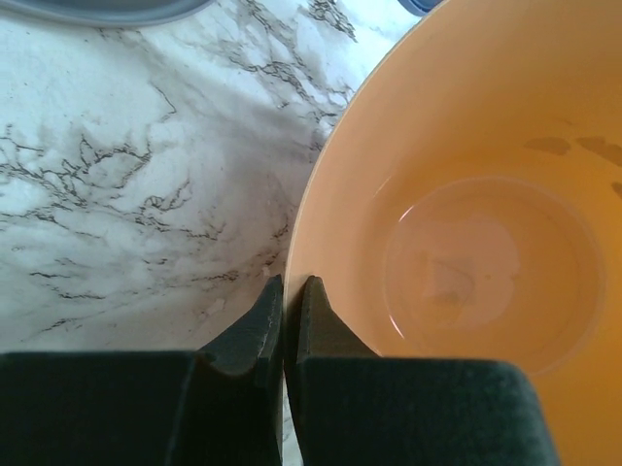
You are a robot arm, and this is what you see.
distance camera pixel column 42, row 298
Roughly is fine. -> roughly 0.15 meters
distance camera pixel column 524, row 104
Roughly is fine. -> roughly 0.16 meters
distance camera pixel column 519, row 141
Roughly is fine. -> roughly 0.18 meters
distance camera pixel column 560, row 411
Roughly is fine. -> roughly 0.20 meters
